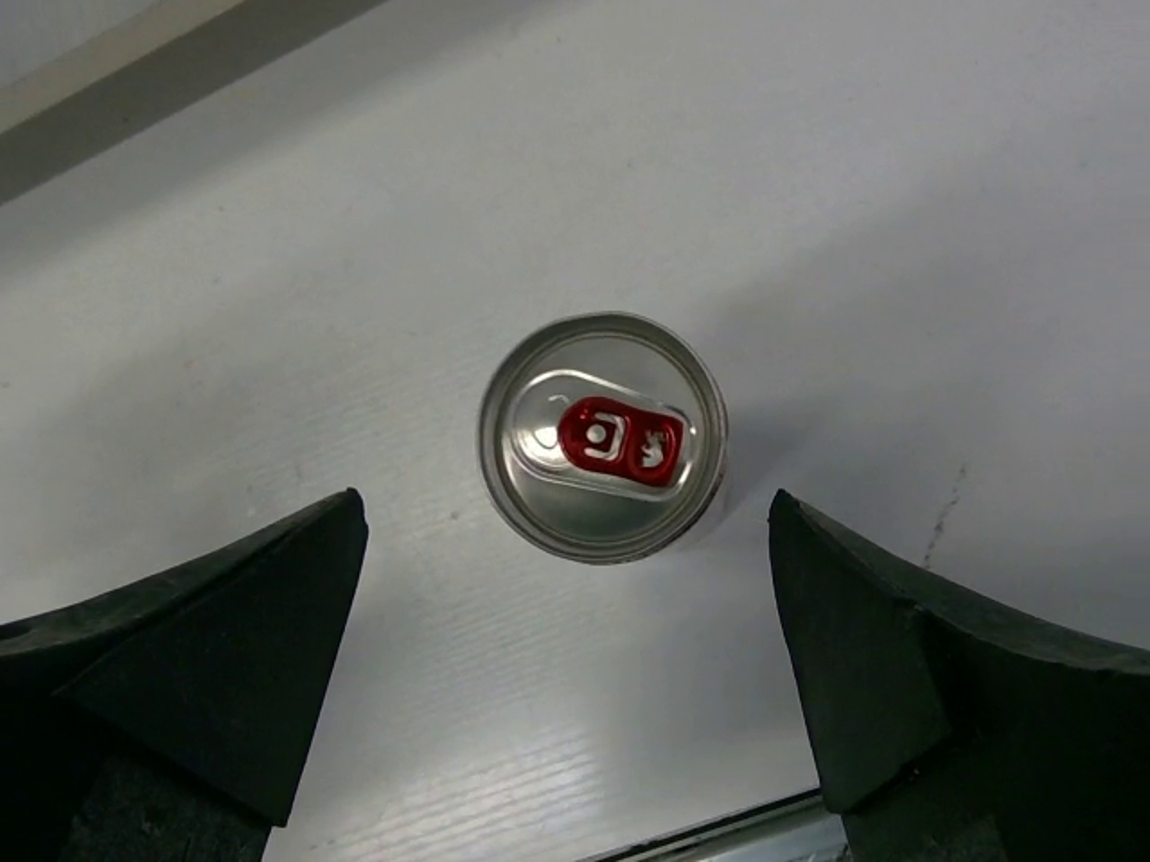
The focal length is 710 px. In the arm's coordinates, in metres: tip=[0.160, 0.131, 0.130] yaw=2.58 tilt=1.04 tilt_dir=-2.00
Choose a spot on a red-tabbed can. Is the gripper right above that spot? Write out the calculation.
Red-tabbed can: pixel (604, 412)
Where the gripper would land: (564, 515)
Error right in the picture: about 0.010 m
Error up in the picture: about 0.020 m
Picture right, in the arm's axes = (cos(yaw), sin(yaw)) = (cos(2.58), sin(2.58)) = (-0.846, 0.533)
Picture up, in the arm's axes = (-sin(yaw), cos(yaw)) = (-0.533, -0.846)
Move = error right * picture right + error up * picture up = 0.010 * (-0.846, 0.533) + 0.020 * (-0.533, -0.846) = (-0.019, -0.012) m
New position = tip + move = (0.160, 0.131) + (-0.019, -0.012) = (0.141, 0.119) m
Distance to move = sqrt((-0.019)^2 + (-0.012)^2) = 0.022 m
Lined up (within 0.02 m)? 0.022 >= 0.02, so no
